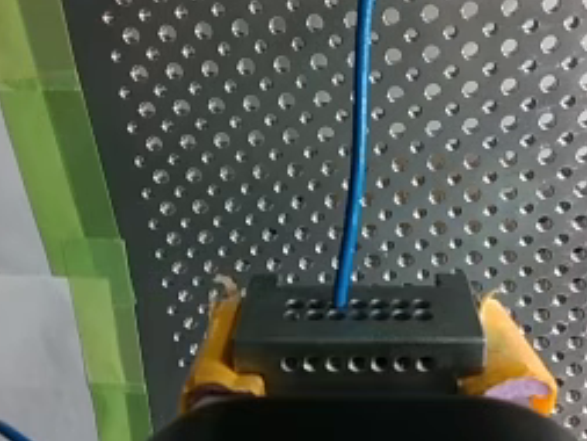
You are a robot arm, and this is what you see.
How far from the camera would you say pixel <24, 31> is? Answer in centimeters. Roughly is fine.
39
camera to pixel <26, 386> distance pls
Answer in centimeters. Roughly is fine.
50
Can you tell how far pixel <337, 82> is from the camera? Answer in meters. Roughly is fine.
0.38
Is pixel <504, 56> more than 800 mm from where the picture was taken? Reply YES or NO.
NO
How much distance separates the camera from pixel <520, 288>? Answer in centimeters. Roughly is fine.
41
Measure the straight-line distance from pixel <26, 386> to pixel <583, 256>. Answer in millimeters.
382
